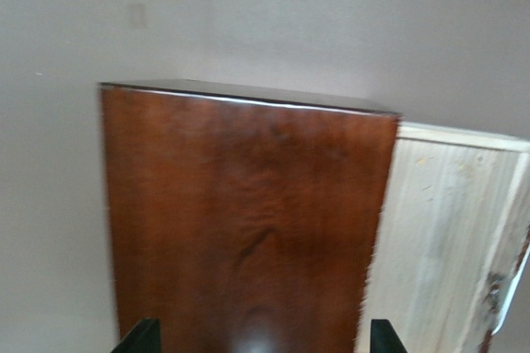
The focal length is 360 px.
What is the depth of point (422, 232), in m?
0.428
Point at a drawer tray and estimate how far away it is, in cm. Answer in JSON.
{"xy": [452, 239], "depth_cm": 43.1}
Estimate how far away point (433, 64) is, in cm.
47.9
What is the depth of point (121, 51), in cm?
48.9
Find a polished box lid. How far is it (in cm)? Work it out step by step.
Pixel: (240, 249)
Edges: (110, 233), (370, 262)
Size in pixels = √((370 - 110)² + (262 - 233)²) = 262 px
True size ≈ 25.2 cm
Distance from the camera = focal length · true size / size in pixels = 360 · 25.2 / 262 = 34.6 cm
